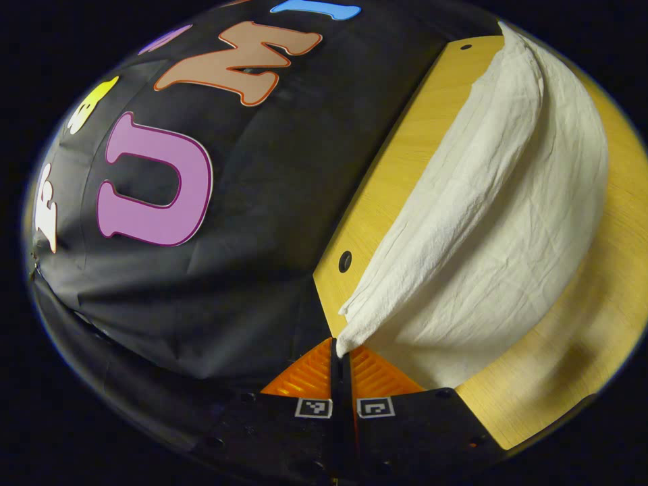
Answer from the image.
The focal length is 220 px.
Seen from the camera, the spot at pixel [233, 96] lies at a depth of 334 mm.
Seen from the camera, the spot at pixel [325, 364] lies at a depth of 97 mm.
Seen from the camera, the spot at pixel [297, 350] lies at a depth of 673 mm.
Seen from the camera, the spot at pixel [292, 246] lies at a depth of 587 mm.
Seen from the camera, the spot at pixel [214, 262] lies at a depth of 500 mm.
